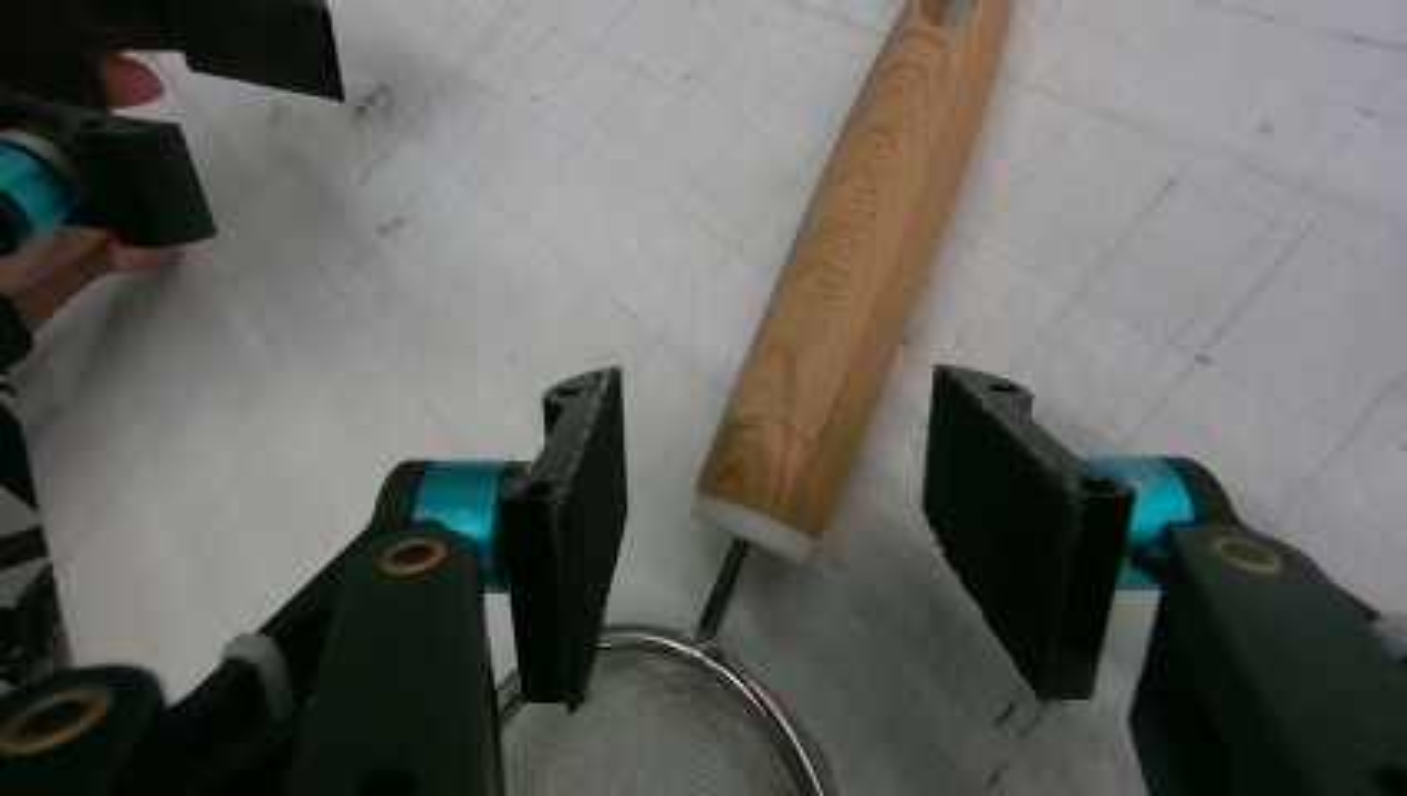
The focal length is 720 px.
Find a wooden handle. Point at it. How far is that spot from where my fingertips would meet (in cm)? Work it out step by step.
Where the fingertips would meet: pixel (760, 438), depth ~ 11.2 cm
Wooden handle: pixel (808, 386), depth ~ 11.0 cm
Forward = object depth - fingertip depth = 11.0 - 11.2 = -0.2 cm
Right of the fingertips ~ 0.7 cm
Down from the fingertips ~ -0.8 cm
Straight-line distance = sqrt(forward**2 + right**2 + down**2) = sqrt((-0.2)**2 + 0.7**2 + (-0.8)**2) = 1.1 cm
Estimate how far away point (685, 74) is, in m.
0.17
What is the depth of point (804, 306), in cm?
11.5
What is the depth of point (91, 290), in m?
0.27
